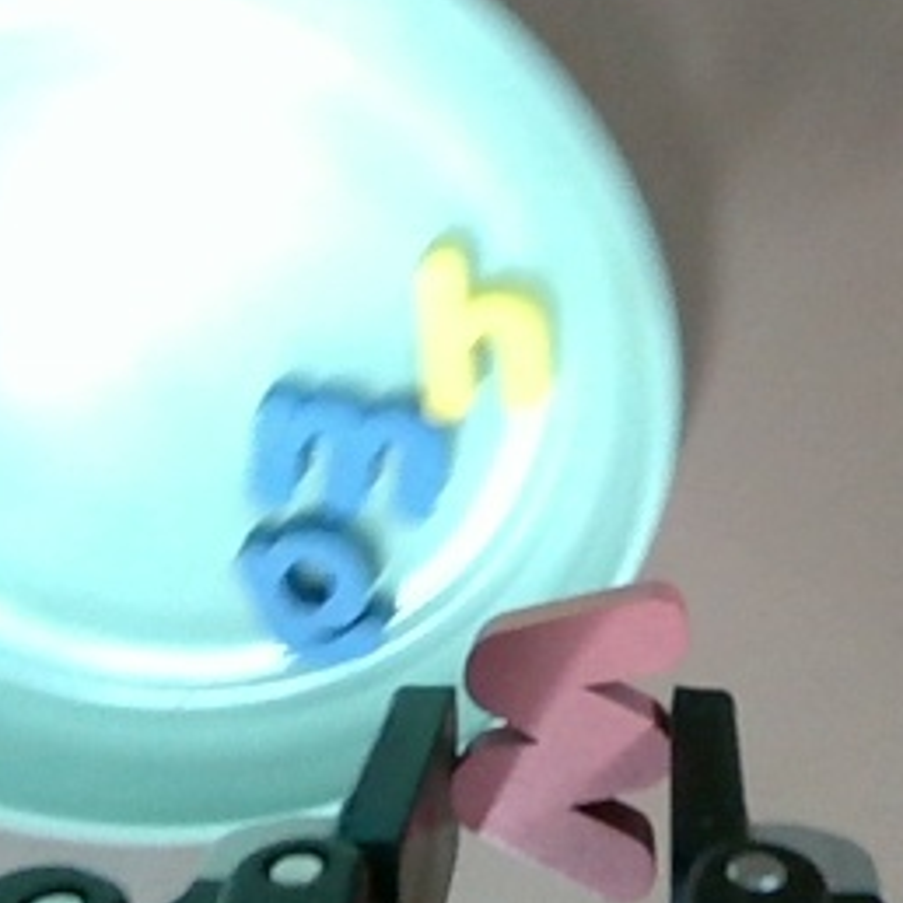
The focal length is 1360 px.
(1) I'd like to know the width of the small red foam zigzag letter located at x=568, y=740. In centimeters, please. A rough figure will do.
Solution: Approximately 2 cm.
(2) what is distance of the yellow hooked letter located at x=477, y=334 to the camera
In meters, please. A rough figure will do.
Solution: Approximately 0.26 m.
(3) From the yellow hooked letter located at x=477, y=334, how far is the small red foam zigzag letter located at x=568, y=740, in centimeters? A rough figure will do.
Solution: Approximately 12 cm.
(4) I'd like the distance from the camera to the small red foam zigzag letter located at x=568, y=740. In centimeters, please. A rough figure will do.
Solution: Approximately 15 cm.
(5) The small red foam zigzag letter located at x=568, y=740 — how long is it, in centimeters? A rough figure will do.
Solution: Approximately 3 cm.
